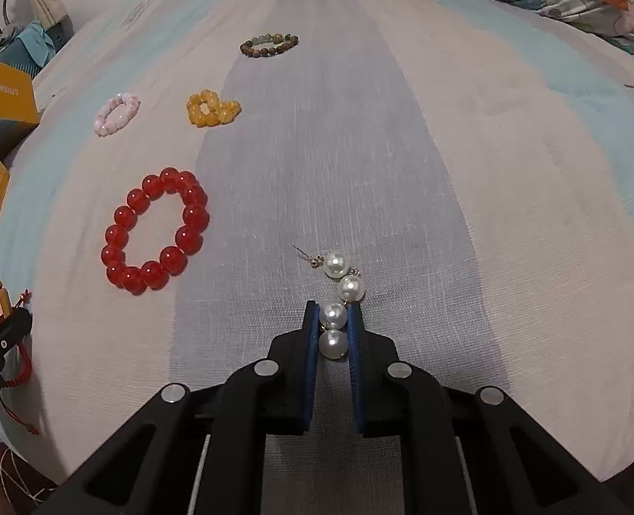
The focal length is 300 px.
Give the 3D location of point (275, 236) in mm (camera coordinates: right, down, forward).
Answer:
(-20, -10, 144)

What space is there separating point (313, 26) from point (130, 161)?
269 mm

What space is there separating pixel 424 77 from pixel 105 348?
287 millimetres

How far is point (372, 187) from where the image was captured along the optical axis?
0.150 meters

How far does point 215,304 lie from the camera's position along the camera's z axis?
13.2 centimetres

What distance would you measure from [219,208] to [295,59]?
0.173m

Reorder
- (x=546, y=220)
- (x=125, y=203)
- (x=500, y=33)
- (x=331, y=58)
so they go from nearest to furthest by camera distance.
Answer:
(x=546, y=220) → (x=125, y=203) → (x=331, y=58) → (x=500, y=33)

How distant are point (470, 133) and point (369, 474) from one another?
195 mm

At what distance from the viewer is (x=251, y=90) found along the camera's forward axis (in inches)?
8.22

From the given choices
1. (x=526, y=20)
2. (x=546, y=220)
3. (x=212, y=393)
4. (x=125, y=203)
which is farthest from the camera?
(x=526, y=20)

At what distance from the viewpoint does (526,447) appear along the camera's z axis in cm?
4.4

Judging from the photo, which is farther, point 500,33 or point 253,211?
point 500,33

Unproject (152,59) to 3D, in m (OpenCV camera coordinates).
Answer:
(-0.249, -0.281, 0.318)

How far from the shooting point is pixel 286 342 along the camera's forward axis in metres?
0.092

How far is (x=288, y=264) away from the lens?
0.137 metres

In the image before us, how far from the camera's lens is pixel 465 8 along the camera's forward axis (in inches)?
12.92

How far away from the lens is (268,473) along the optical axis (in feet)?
0.315

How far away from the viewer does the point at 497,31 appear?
25.8cm

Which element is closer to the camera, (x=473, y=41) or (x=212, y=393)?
(x=212, y=393)

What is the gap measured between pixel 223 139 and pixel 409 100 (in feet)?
0.431

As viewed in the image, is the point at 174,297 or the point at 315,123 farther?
the point at 315,123

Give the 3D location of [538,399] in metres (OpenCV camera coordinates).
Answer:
(0.092, 0.063, 0.091)

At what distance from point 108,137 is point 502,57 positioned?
40.0 centimetres
